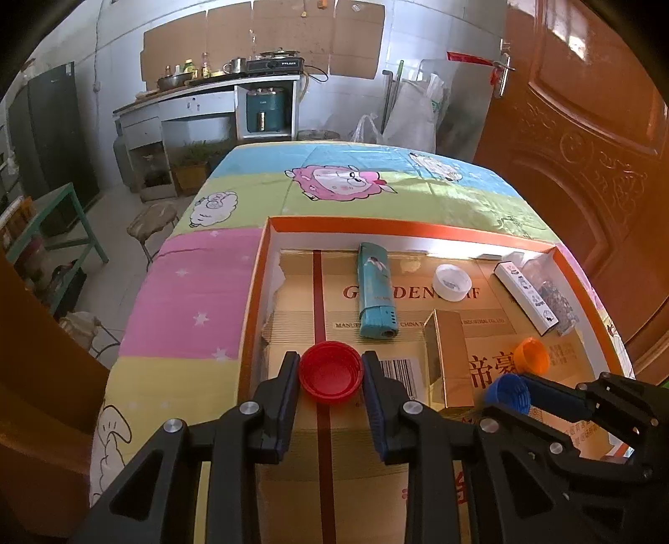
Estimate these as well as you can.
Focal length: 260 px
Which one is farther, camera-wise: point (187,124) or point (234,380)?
Point (187,124).

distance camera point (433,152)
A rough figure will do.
Approx. 44 in.

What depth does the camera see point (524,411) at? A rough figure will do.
Approx. 4 in.

